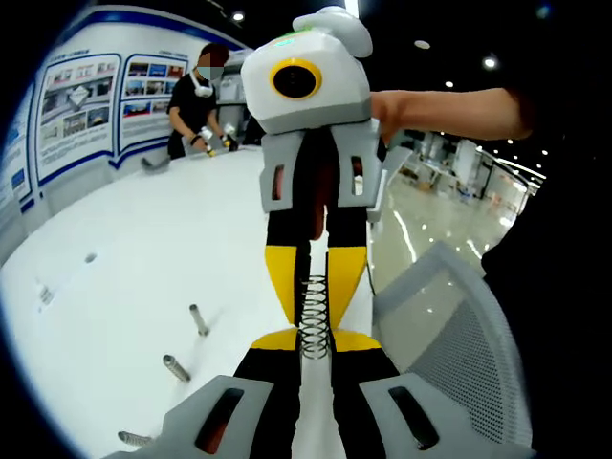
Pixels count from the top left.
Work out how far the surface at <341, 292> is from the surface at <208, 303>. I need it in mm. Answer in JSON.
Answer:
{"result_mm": 257}
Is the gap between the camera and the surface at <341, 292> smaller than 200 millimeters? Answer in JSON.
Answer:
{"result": true}
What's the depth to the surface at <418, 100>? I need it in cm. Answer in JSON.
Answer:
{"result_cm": 15.5}
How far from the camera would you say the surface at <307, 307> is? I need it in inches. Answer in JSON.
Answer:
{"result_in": 4.4}
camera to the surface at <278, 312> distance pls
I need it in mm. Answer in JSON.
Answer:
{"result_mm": 291}
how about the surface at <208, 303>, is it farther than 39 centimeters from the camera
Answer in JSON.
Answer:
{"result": false}
